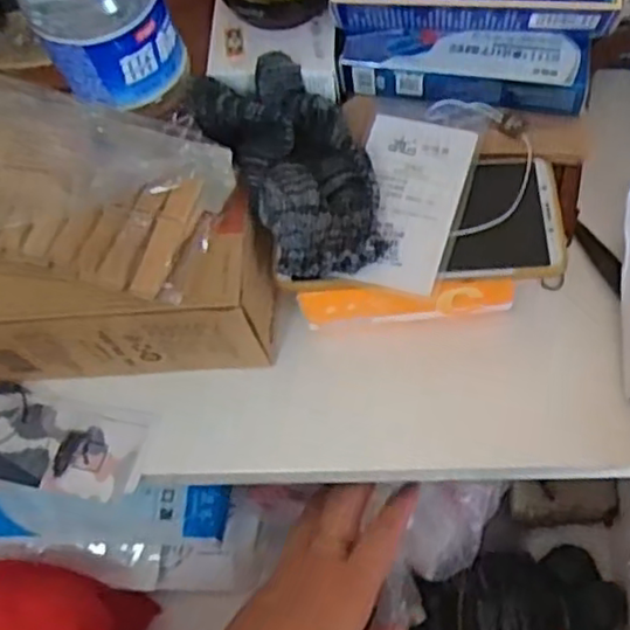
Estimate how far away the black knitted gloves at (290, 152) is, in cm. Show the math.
Edges: (262, 55), (376, 261)
Physical size ≈ 12.5 cm
Size in the image = √((376 - 262)² + (261 - 55)²) = 235 px
Focal length ≈ 780 px
Depth = focal length · physical size / size in the image = 780 · 12.5 / 235 = 41.5 cm
